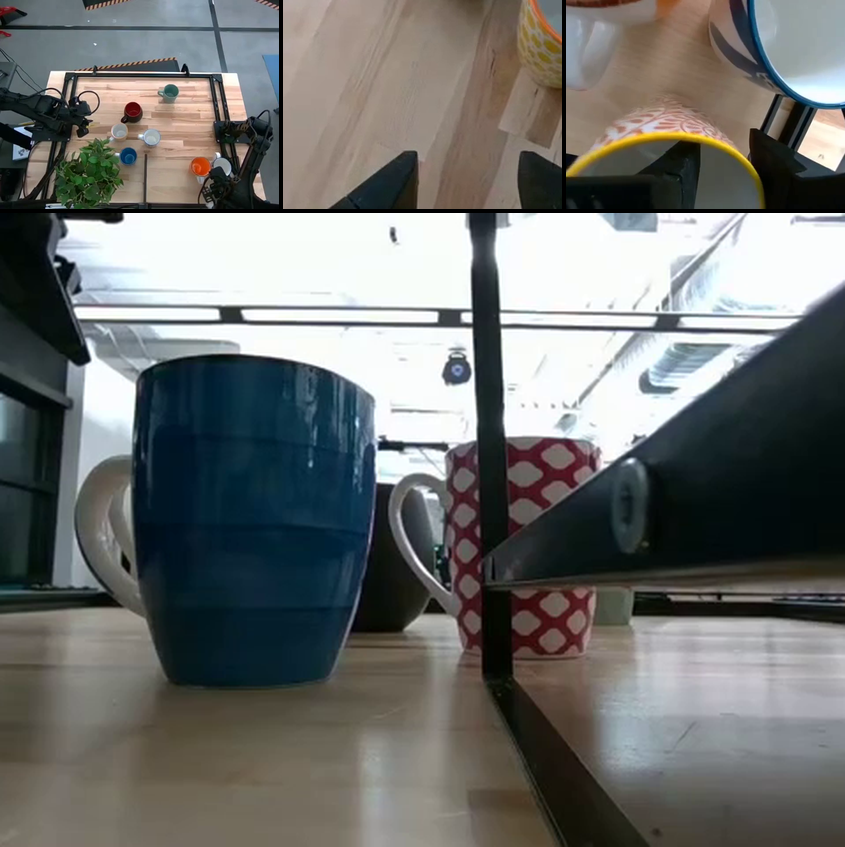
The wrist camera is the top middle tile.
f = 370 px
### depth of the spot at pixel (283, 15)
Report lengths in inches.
13.2 in.

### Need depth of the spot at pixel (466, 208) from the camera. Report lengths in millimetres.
284 mm.

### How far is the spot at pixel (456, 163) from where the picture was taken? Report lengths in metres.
0.292 m.

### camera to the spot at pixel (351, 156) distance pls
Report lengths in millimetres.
301 mm.

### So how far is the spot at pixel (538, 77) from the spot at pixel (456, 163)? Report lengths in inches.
3.7 in.

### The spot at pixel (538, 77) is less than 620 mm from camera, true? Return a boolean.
True

